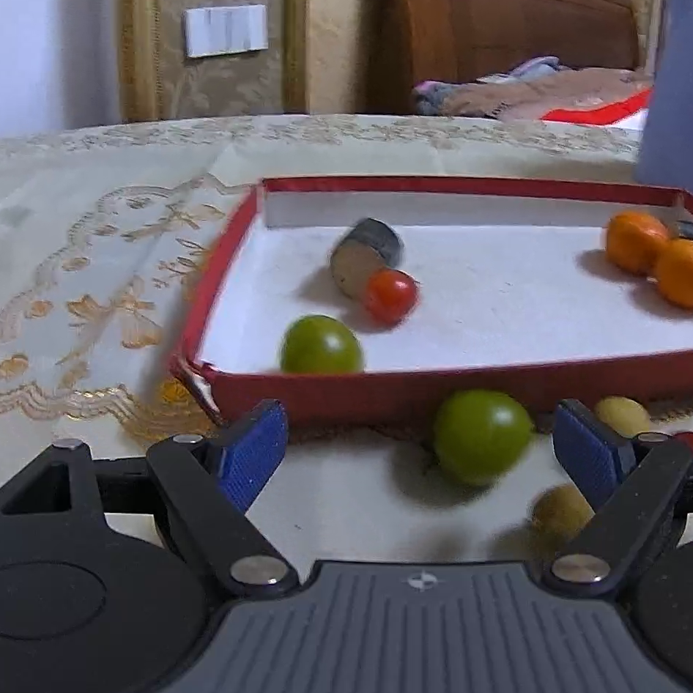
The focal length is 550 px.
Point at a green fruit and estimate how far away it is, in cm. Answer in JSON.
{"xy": [321, 347], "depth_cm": 20.1}
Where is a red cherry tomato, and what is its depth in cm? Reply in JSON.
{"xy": [390, 296], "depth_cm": 25.8}
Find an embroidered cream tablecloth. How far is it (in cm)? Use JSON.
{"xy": [24, 245], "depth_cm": 31.4}
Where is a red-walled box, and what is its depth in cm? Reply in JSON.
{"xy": [365, 397], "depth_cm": 19.0}
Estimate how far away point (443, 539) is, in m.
0.164
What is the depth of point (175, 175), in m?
0.445
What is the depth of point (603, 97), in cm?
142.3
